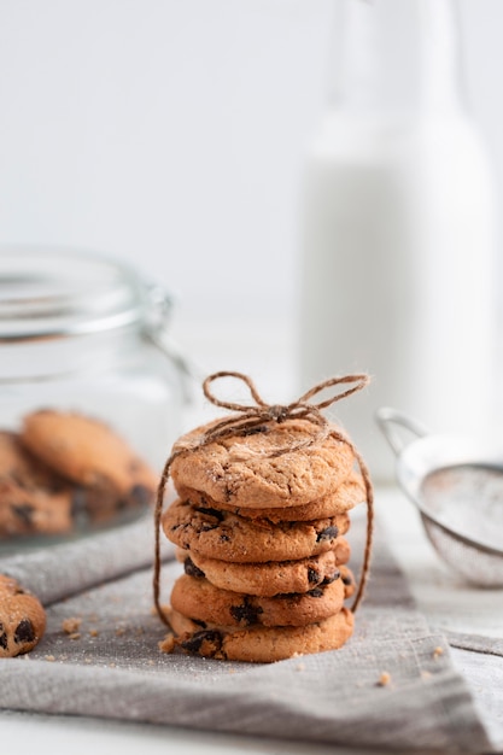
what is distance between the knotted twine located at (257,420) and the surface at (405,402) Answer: 24.1 centimeters.
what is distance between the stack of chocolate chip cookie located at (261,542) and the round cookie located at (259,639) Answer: 3.6 centimeters.
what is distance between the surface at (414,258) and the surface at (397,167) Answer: 4.4 centimeters.
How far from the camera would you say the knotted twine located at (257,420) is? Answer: 61.8 centimeters.
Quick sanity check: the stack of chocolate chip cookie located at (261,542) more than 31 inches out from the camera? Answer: Nope.
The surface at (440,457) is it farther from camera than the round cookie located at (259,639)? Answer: Yep.
